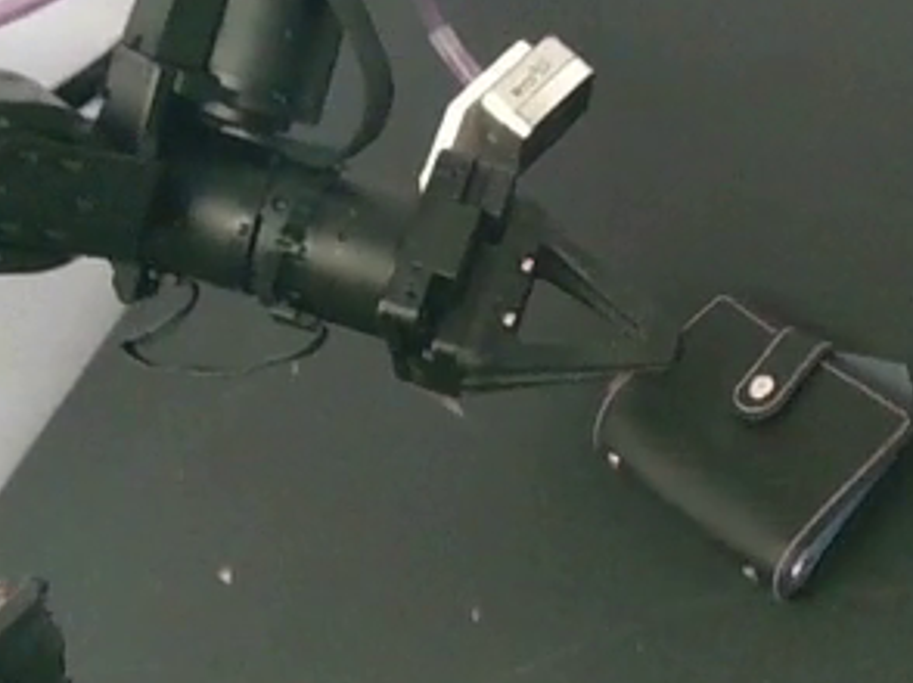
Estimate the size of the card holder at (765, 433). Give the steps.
Real span ~ 7.8 cm
Edge pixels: (687, 514), (825, 338)
Span in pixels = sqrt((825 - 687)**2 + (514 - 338)**2) = 224 px
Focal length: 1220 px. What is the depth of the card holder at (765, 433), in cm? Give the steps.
Depth = focal length * real span / span in pixels = 1220 * 7.8 / 224 = 42.5 cm
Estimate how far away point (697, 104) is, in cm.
57.5
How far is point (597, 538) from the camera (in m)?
0.453
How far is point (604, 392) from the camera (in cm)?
49.5
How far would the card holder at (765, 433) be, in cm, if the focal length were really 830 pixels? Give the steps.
Depth = focal length * real span / span in pixels = 830 * 7.8 / 224 = 28.9 cm
